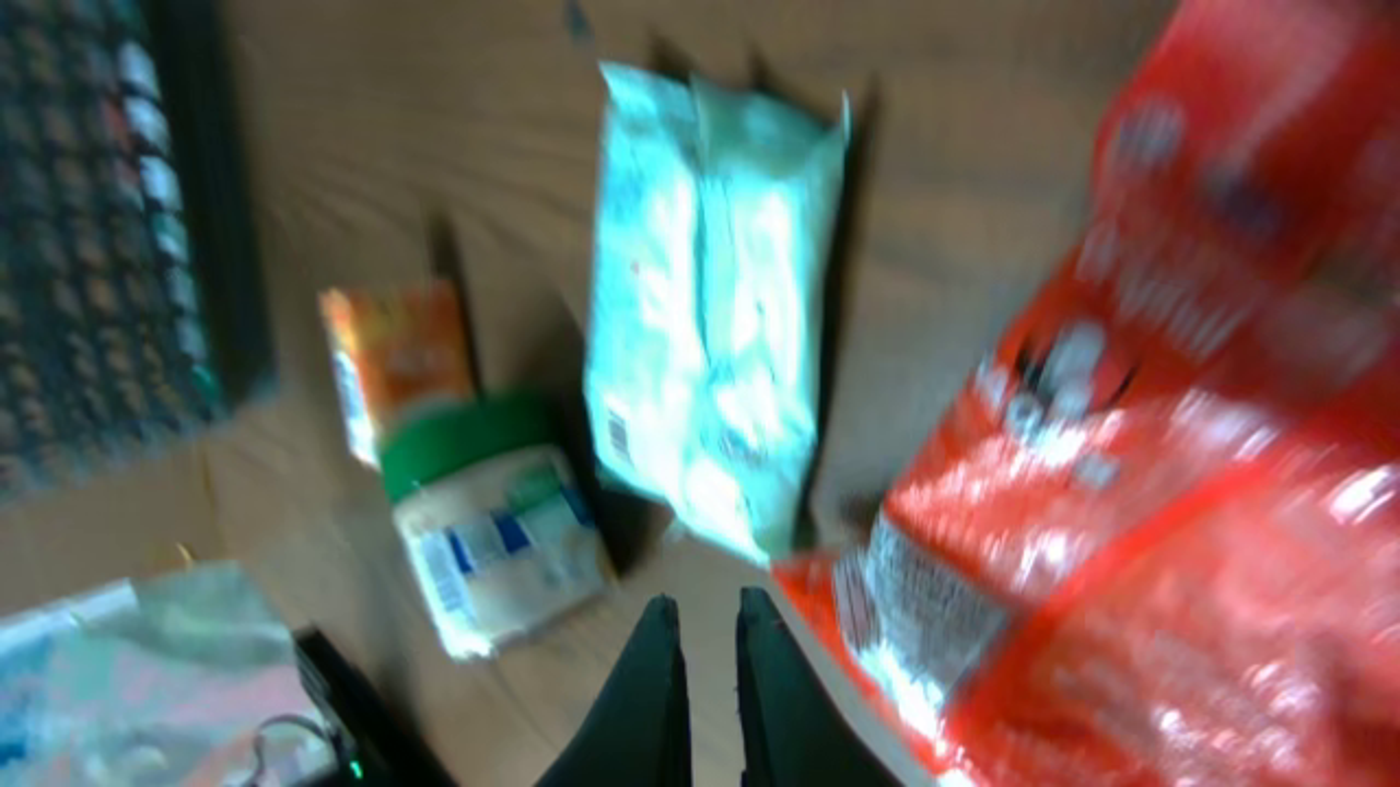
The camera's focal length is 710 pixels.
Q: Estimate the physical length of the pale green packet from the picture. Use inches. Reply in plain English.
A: Looks like 4.8 inches.
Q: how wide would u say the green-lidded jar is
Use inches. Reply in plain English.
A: Maybe 2.4 inches.
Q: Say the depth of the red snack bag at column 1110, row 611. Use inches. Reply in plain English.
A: Looks like 4.7 inches.
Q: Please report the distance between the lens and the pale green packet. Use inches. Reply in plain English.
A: Depth: 6.8 inches.
